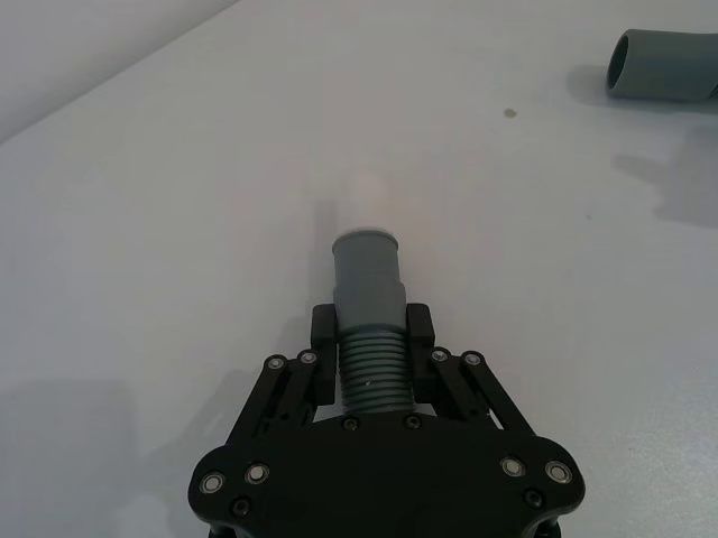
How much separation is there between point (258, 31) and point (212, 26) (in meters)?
0.031

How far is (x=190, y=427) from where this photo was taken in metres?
0.158

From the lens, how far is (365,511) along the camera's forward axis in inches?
3.60

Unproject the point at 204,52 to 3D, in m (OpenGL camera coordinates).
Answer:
(-0.088, 0.126, -0.252)

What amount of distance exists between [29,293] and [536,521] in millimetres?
200

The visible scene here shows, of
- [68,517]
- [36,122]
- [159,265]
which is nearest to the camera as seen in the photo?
[68,517]

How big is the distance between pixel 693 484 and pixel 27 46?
1.130 ft

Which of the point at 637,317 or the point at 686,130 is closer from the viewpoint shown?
the point at 637,317

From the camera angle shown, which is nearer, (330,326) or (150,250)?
(330,326)

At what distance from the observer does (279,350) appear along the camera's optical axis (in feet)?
0.559

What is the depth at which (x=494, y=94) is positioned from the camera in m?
0.225

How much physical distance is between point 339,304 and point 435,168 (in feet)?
0.279

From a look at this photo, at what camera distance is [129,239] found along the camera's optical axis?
0.192m

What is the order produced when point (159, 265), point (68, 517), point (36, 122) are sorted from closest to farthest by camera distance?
point (68, 517), point (159, 265), point (36, 122)

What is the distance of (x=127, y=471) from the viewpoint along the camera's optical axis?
150mm

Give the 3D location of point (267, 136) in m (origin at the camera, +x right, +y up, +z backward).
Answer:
(-0.045, 0.067, -0.219)

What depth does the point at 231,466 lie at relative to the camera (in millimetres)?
101

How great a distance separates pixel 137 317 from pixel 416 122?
15.5 centimetres

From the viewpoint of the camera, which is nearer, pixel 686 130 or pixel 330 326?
pixel 330 326

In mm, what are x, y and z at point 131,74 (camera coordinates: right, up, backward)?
(-128, 111, -248)

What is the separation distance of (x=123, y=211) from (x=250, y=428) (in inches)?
5.11

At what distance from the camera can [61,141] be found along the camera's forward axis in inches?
8.77

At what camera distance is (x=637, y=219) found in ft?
0.613
